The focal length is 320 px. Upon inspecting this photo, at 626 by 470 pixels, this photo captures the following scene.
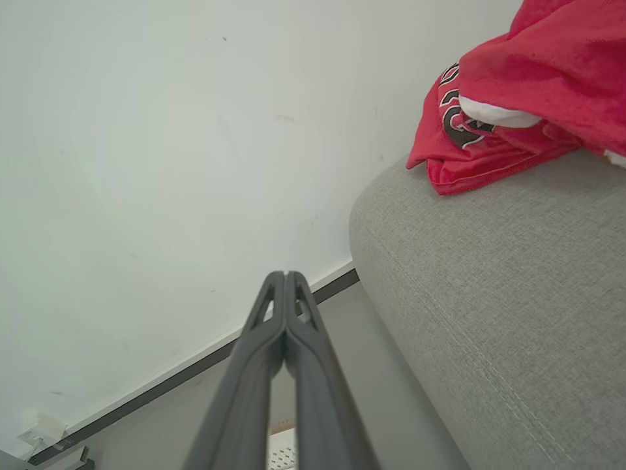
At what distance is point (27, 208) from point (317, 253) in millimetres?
614

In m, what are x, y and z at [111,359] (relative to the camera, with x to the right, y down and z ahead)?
(-0.534, 0.326, 0.766)

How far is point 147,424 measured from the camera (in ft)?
2.581

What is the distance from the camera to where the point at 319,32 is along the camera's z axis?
0.576 m

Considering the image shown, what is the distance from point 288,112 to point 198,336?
1.925 feet

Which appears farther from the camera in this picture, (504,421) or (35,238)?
(35,238)

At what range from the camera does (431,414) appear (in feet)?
1.640

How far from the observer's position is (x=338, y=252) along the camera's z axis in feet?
2.561

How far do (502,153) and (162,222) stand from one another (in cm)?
60.6

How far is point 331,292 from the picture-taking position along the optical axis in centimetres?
82.4

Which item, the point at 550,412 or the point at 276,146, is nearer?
the point at 550,412

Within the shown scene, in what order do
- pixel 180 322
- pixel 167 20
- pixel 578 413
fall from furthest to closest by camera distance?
1. pixel 180 322
2. pixel 167 20
3. pixel 578 413

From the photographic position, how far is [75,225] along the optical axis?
61.2 cm

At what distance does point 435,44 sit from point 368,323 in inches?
22.34

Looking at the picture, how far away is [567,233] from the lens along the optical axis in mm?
222

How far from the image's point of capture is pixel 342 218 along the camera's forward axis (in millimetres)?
737

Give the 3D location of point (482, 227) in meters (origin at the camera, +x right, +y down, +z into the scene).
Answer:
(0.138, -0.006, 0.273)

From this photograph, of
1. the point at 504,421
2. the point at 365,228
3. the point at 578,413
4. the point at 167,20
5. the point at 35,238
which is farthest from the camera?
the point at 35,238

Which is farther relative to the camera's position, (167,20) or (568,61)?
(167,20)

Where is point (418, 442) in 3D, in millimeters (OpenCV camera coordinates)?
(162, 321, 476)

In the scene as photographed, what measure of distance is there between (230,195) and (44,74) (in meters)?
0.371

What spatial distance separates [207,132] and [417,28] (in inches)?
16.89

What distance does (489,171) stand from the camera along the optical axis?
11.78 inches
